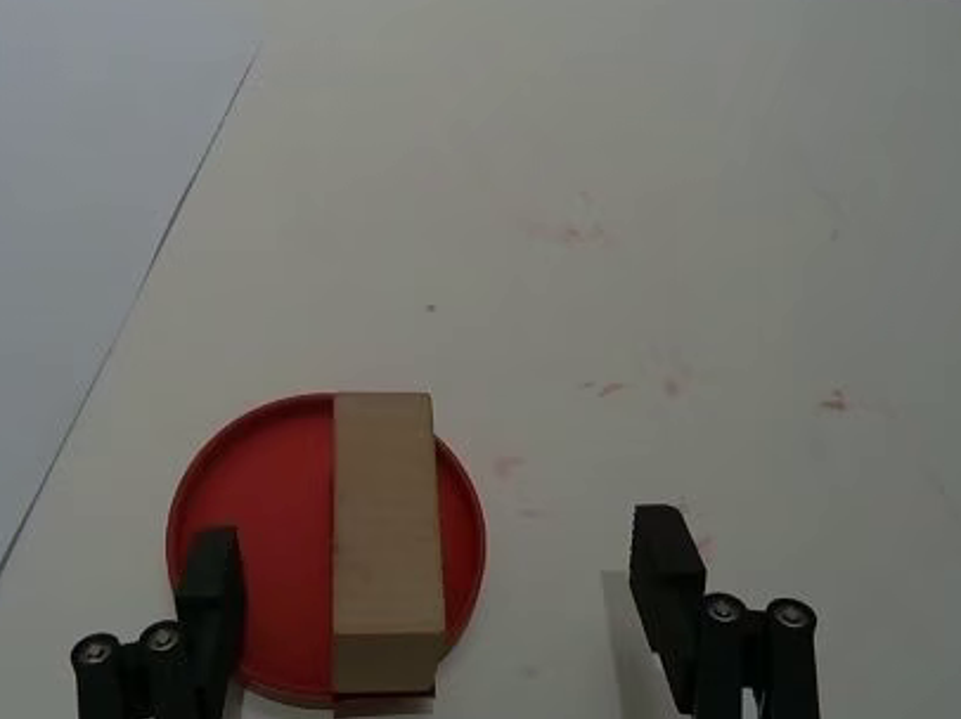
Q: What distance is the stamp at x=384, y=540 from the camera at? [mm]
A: About 167mm from the camera.
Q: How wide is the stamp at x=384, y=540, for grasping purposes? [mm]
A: Somewhere near 19mm.
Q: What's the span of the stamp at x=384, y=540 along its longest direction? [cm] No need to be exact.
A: I'd say 6cm.
